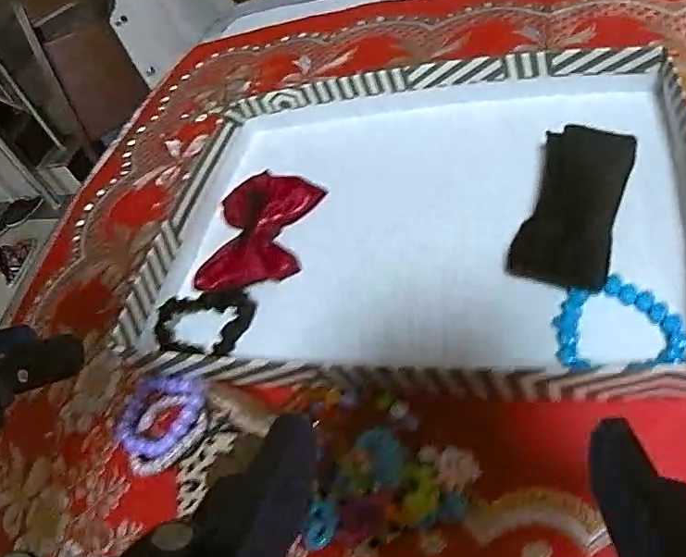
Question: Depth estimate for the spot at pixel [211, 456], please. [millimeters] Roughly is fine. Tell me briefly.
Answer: Estimated at 287 millimeters.

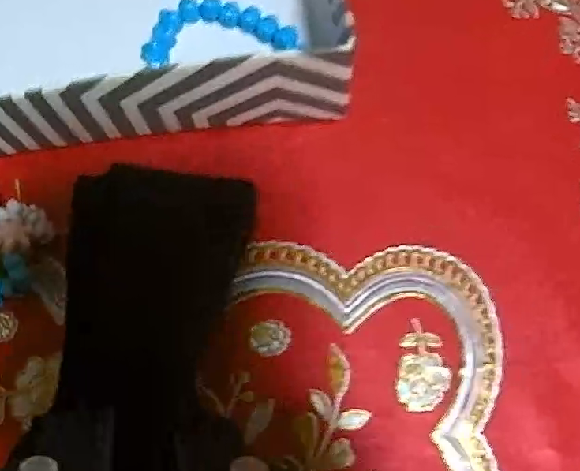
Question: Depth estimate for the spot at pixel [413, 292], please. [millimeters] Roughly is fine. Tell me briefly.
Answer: Estimated at 145 millimeters.

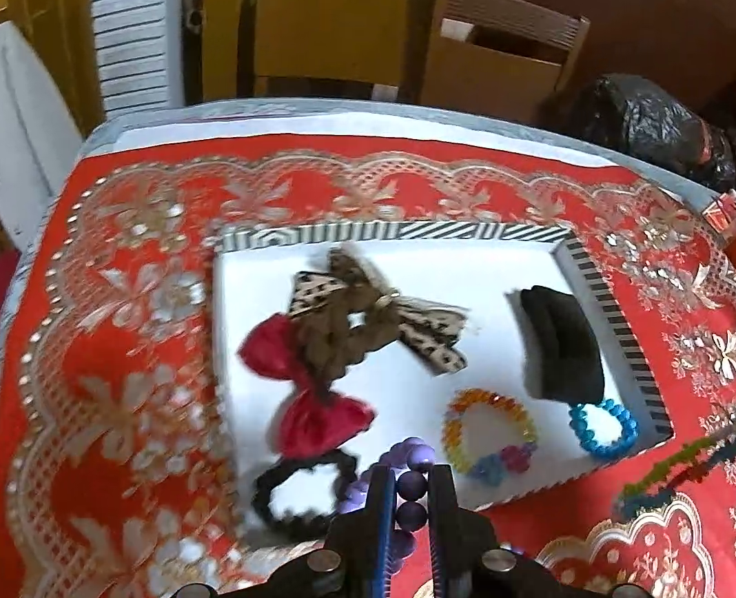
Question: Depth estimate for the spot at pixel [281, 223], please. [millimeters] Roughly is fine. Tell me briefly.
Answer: Estimated at 379 millimeters.

